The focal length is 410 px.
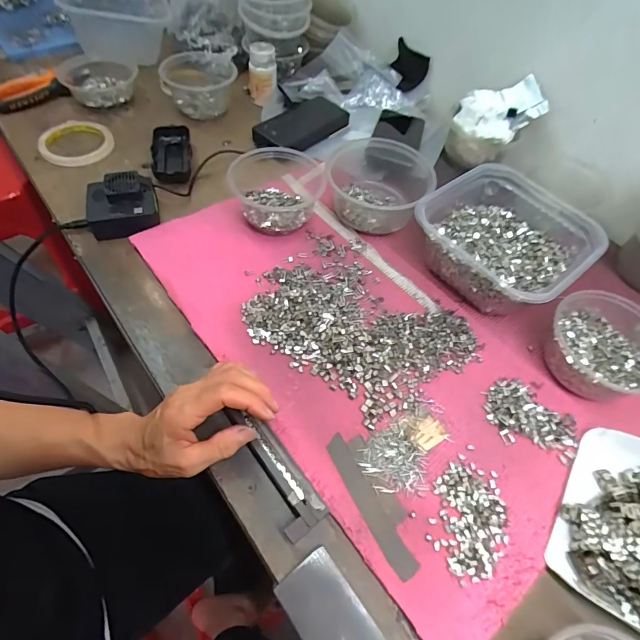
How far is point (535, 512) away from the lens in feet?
1.169

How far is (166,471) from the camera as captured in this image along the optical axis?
333mm

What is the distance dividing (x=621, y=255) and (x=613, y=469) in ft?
0.971

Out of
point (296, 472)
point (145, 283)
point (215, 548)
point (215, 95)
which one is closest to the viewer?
point (296, 472)

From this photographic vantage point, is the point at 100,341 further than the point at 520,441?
Yes

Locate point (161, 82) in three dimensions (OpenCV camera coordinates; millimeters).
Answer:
(-262, -393, 674)

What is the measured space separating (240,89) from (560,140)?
51.6 cm

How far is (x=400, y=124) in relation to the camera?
736 mm

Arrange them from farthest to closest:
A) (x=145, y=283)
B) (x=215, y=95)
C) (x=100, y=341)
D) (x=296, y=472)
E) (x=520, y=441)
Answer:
(x=100, y=341) → (x=215, y=95) → (x=145, y=283) → (x=520, y=441) → (x=296, y=472)

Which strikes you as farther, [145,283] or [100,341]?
[100,341]

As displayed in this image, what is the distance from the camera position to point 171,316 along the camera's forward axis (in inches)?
17.72

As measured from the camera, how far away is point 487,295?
1.447 feet

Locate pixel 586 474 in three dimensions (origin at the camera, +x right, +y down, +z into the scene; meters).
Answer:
(0.247, 0.143, 0.377)

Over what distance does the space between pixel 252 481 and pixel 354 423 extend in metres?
0.107

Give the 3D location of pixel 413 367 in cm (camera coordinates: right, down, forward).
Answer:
(9.7, 4.9, 42.5)

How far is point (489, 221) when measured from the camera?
1.640 ft

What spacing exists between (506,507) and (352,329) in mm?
217

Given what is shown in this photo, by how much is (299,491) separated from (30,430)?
0.770 ft

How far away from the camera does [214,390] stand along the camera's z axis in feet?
1.061

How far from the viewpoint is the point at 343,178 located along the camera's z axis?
568mm

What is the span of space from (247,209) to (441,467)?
0.358m

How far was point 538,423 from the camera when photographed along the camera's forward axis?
0.399 m

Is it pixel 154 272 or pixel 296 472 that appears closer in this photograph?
pixel 296 472
